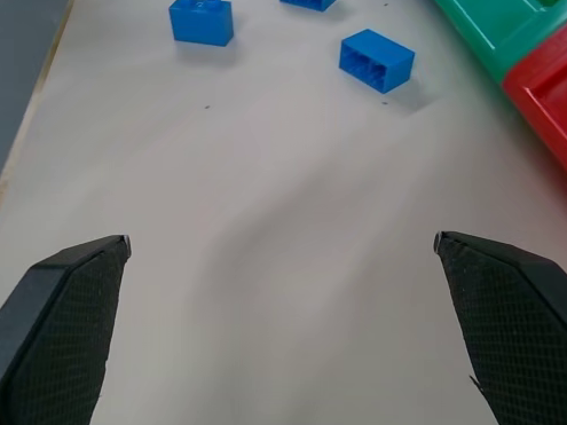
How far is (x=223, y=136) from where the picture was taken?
20.8 cm

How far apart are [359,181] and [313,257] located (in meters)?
0.042

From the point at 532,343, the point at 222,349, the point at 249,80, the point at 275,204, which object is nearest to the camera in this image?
the point at 532,343

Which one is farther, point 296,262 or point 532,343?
point 296,262

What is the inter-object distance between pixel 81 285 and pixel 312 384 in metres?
0.081

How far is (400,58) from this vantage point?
214 mm

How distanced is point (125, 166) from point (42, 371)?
14.6 cm

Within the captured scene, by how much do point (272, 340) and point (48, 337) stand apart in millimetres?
87

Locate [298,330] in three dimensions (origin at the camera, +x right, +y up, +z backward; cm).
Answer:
(0.5, -3.7, -14.4)

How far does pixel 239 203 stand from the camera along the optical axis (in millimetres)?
181

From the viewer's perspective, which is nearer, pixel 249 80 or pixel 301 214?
pixel 301 214

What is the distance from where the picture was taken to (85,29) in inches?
10.68

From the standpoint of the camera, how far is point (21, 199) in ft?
0.588

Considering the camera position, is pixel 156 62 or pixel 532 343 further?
pixel 156 62

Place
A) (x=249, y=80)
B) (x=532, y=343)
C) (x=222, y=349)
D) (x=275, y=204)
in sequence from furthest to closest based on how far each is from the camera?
1. (x=249, y=80)
2. (x=275, y=204)
3. (x=222, y=349)
4. (x=532, y=343)

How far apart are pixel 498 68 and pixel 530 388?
5.86 inches

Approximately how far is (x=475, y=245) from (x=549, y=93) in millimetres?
107

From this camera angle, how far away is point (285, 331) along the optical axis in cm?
14.4

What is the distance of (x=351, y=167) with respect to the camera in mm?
191

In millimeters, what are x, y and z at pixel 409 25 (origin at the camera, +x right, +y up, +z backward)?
(73, 109, -266)

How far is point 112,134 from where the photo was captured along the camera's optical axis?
21.0cm

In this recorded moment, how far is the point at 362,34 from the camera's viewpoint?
0.229 meters

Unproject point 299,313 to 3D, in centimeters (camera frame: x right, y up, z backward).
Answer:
(0.5, -3.3, -14.7)
